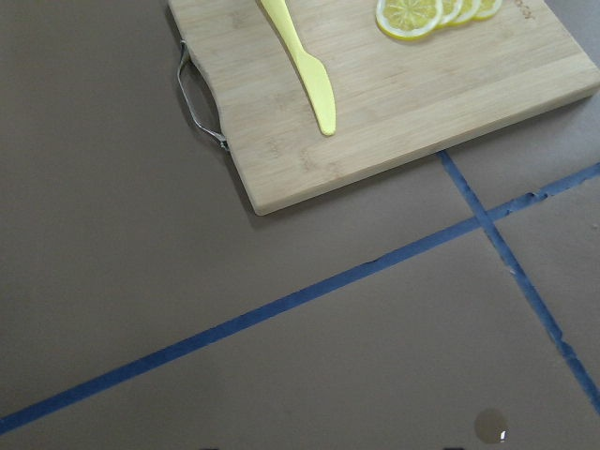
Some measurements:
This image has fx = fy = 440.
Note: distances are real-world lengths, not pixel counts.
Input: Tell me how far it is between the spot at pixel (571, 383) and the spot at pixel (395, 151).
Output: Estimated: 211 mm.
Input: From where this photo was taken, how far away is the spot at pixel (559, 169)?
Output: Around 366 mm.
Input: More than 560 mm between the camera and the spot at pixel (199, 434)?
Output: no
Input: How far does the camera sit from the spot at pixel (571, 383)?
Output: Approximately 306 mm.
